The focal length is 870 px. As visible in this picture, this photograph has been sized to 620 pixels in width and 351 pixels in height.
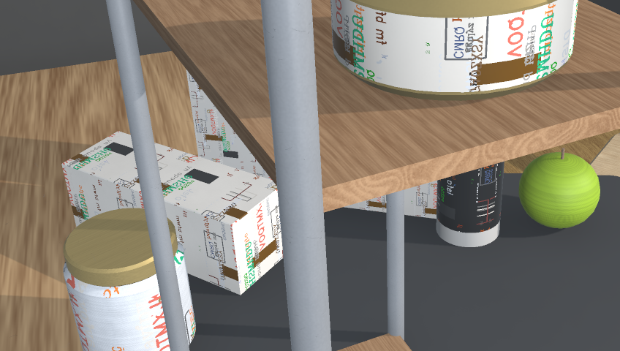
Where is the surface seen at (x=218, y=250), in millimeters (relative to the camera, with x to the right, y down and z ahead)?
(-73, 60, 696)

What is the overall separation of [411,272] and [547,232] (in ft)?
0.438

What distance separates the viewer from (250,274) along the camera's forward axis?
2.332 ft

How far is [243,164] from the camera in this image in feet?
2.693

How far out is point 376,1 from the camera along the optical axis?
274mm

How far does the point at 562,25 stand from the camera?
0.917 ft

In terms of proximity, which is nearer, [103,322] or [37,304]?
[103,322]

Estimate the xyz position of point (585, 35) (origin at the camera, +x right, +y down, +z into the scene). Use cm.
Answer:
(10.3, -5.2, 32.3)

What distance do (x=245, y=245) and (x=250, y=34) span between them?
0.370 metres

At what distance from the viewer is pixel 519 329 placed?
65.4 centimetres

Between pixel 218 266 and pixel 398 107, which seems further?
pixel 218 266

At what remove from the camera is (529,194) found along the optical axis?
29.20 inches

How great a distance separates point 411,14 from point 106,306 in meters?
0.397

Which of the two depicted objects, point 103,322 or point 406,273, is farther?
point 406,273

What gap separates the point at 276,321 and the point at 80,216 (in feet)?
0.758

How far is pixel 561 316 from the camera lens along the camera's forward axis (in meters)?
0.663

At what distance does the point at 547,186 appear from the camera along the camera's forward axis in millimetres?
729
